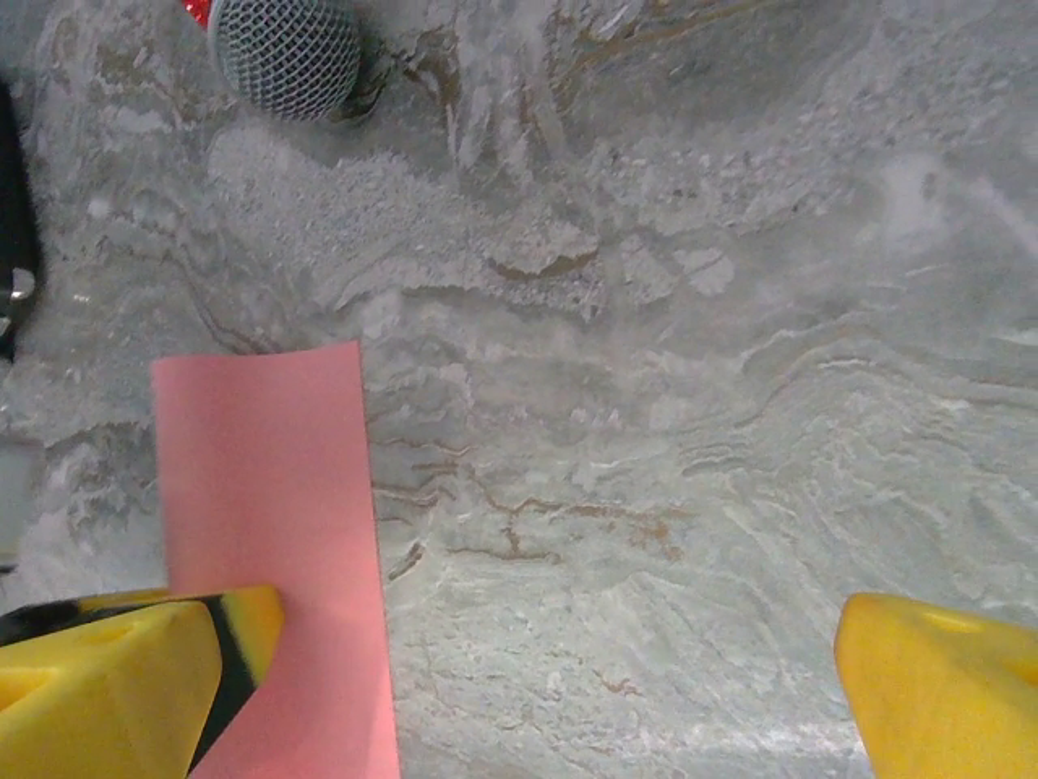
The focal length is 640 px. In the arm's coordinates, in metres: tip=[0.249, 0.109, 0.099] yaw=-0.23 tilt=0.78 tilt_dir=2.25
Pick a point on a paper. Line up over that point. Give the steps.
Paper: pixel (265, 471)
Going straight down, the gripper lands at: (735, 528)
Offset right in the image ≈ -0.204 m
Offset up in the image ≈ 0.004 m
Image right, in the arm's axes = (cos(yaw), sin(yaw)) = (cos(-0.23), sin(-0.23)) = (0.974, -0.228)
Image up, in the arm's axes = (-sin(yaw), cos(yaw)) = (0.228, 0.974)
Move = offset right × image right + offset up × image up = -0.204 × (0.974, -0.228) + 0.004 × (0.228, 0.974) = (-0.198, 0.050) m
New position = tip + move = (0.249, 0.109) + (-0.198, 0.050) = (0.051, 0.159) m
Distance to move = √((-0.198)² + 0.050²) = 0.204 m
Lined up already (within 0.02 m)? 0.204 ≥ 0.02, so no
